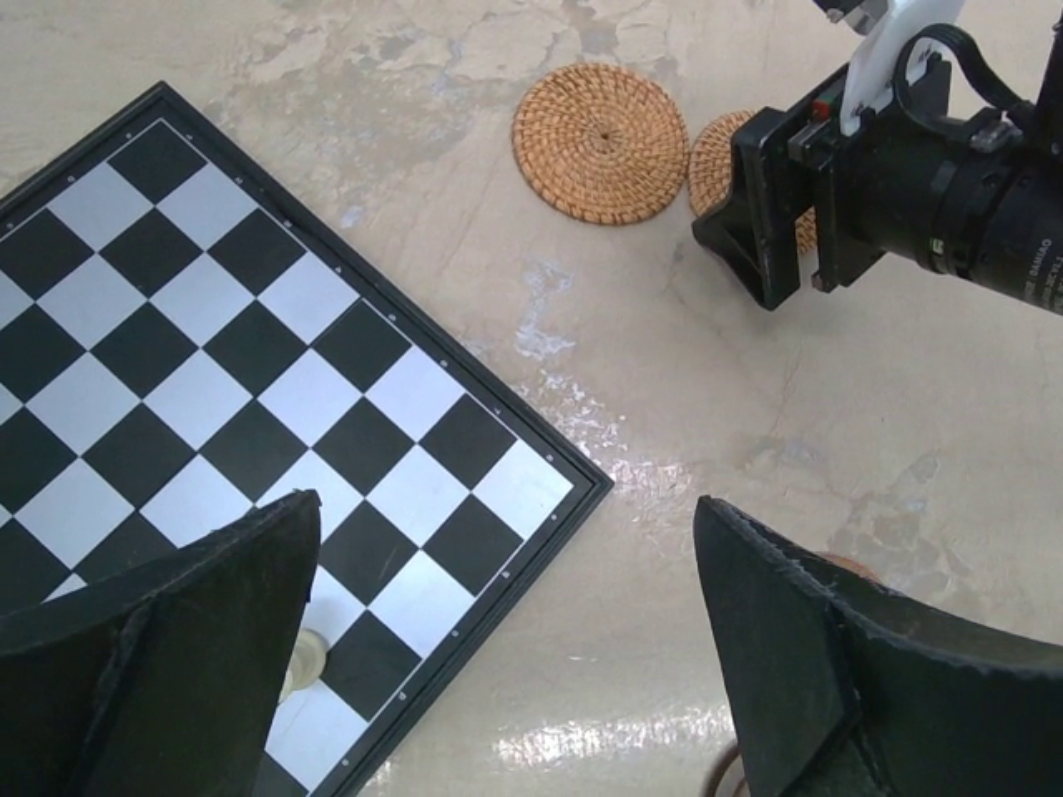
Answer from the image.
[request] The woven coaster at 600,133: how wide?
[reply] 10.6 centimeters.
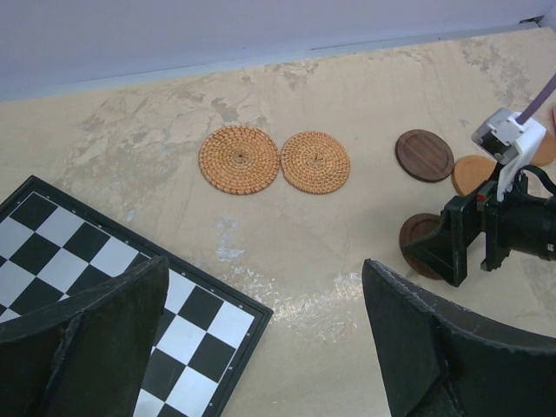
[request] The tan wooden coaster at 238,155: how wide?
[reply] 10.5 centimeters.
